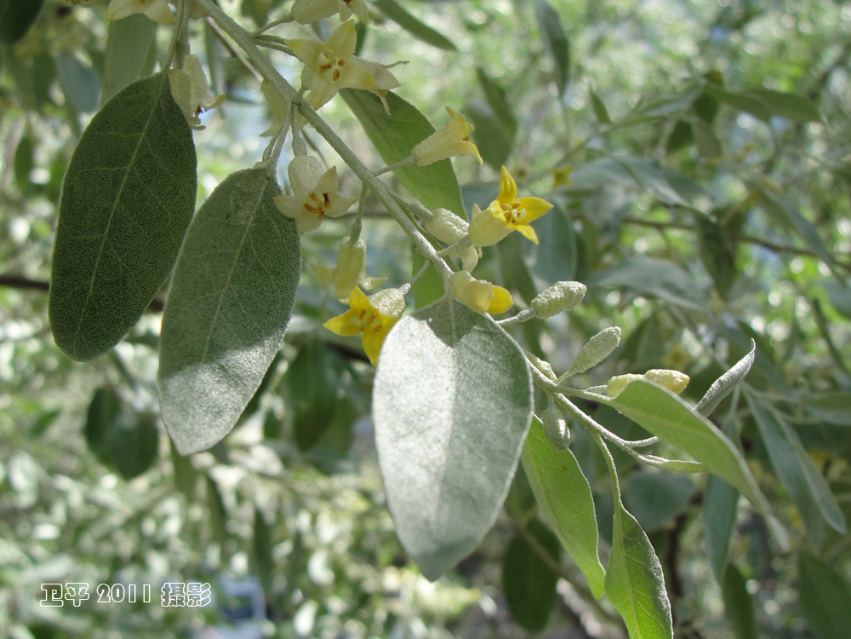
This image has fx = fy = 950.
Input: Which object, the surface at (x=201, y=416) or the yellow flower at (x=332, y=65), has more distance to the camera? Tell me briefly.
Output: Probably the yellow flower at (x=332, y=65).
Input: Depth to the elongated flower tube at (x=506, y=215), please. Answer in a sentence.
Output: It's 4.9 inches away.
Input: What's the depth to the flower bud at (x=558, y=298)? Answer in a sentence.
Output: It's about 4.6 inches away.
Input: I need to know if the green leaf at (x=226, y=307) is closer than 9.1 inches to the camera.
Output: Yes
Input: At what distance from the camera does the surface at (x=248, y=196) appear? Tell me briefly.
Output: Maybe 4.6 inches.
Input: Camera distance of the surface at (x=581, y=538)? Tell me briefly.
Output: About 4.4 inches.
